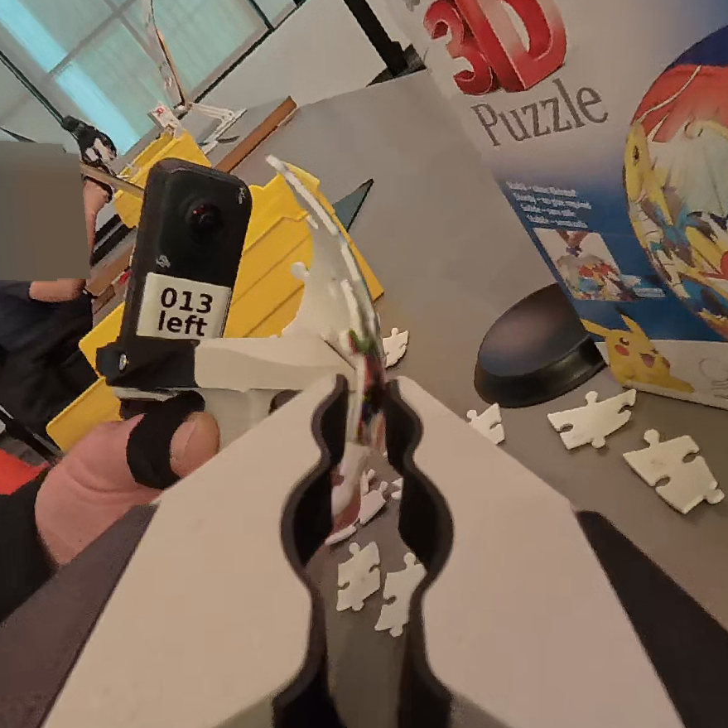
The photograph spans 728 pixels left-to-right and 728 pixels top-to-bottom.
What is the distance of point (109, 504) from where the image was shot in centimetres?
24.8

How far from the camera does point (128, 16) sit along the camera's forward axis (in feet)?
15.12

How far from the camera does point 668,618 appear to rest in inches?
2.95

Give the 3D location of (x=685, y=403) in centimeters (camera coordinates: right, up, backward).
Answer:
(13.1, -1.9, -27.1)

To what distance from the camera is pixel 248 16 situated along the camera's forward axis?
484.2 centimetres

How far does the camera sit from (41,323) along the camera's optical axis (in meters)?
2.20

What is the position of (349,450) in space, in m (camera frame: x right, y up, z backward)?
(-0.004, -0.026, -0.180)

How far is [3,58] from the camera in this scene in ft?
14.44

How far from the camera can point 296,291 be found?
1.745ft

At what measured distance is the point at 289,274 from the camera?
523 millimetres

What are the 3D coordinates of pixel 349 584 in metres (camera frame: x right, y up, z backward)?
(-0.007, -0.111, -0.315)

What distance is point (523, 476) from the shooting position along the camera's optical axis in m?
0.10
